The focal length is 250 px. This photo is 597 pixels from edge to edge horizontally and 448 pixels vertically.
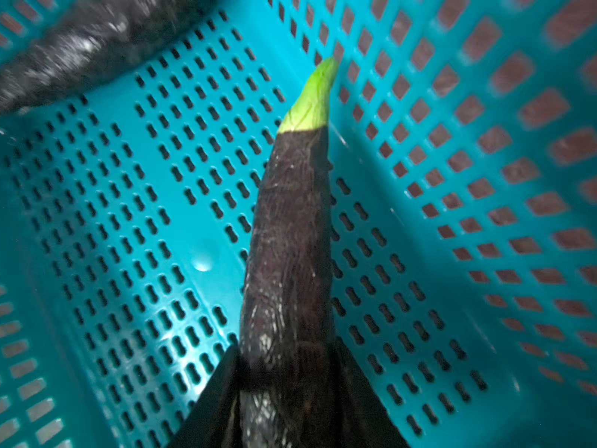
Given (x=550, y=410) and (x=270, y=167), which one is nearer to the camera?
(x=270, y=167)

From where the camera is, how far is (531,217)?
7.7 centimetres

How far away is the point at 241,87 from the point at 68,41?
8.9 cm

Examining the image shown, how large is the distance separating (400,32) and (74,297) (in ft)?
0.67

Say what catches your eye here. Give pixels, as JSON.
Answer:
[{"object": "dark eggplant", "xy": [290, 252]}]

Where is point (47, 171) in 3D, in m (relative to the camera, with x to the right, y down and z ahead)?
(-0.160, -0.031, 0.152)

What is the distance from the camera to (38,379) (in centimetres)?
12.7

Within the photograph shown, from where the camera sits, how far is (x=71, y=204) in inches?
5.88

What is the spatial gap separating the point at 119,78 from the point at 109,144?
0.04 meters

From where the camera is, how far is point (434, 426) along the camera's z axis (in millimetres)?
123

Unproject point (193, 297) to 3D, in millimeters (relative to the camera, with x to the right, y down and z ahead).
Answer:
(-60, 39, 141)

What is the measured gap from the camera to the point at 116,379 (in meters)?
0.14

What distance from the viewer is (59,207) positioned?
5.96 inches

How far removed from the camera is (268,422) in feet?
0.21

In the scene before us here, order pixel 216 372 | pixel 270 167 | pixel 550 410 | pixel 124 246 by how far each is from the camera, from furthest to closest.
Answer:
pixel 124 246 > pixel 550 410 > pixel 270 167 > pixel 216 372

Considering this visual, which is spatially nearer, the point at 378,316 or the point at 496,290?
the point at 496,290

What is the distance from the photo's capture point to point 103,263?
0.15 metres

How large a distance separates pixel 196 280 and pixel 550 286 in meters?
0.15
